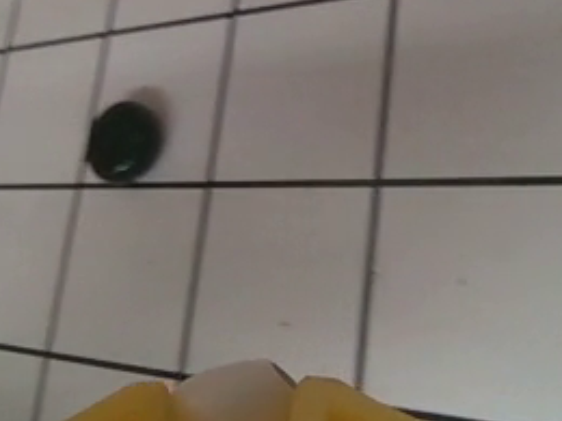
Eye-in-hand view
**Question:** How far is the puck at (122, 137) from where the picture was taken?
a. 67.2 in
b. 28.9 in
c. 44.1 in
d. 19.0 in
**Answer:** d

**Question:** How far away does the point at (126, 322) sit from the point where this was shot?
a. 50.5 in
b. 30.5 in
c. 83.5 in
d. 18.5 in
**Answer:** d

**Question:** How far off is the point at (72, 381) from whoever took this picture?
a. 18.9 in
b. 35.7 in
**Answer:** a

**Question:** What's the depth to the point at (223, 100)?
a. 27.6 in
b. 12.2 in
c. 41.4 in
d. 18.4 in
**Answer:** d

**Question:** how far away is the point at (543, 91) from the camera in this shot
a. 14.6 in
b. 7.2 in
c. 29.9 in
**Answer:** a

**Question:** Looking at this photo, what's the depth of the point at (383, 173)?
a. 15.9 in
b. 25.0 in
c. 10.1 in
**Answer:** a

